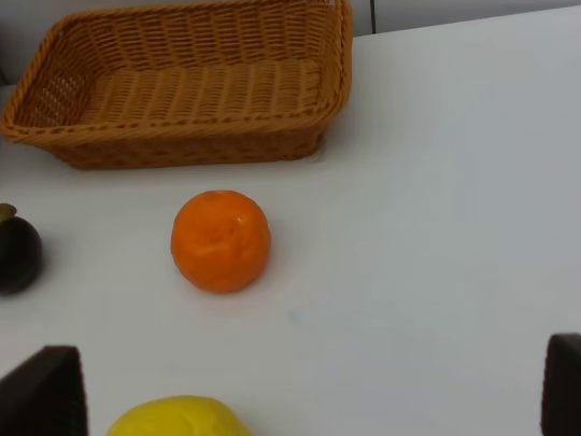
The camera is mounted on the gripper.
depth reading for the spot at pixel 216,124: 0.508 meters.
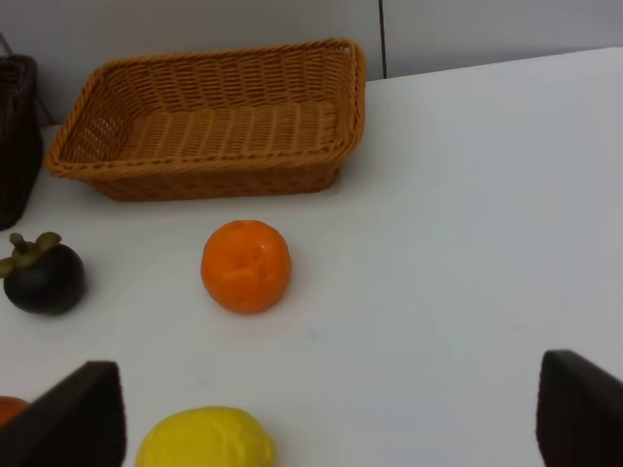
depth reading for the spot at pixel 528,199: 0.521 meters.
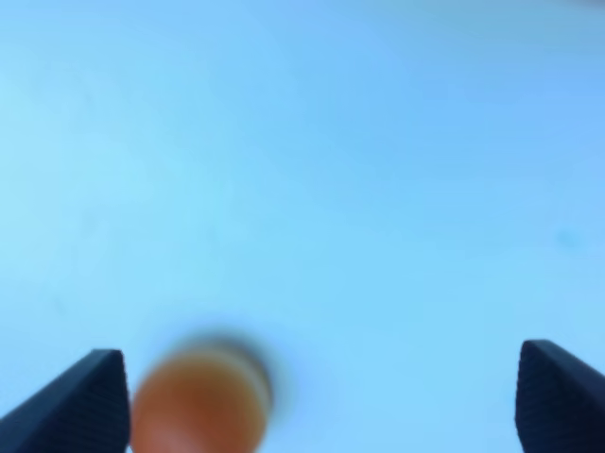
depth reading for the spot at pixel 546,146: 0.248 meters.
